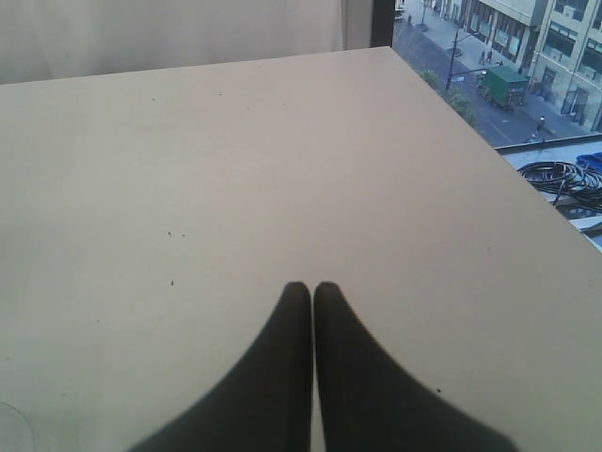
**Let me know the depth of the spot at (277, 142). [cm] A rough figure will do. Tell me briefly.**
Looks like 54 centimeters.

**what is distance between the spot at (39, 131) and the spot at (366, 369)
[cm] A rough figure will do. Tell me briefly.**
Estimated: 59 centimeters.

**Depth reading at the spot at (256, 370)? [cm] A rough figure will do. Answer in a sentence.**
It's 8 centimeters away.

